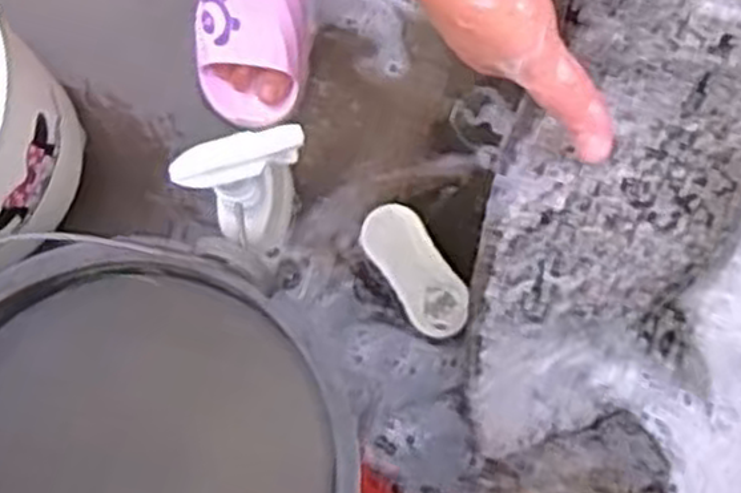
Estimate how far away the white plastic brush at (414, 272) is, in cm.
83.2
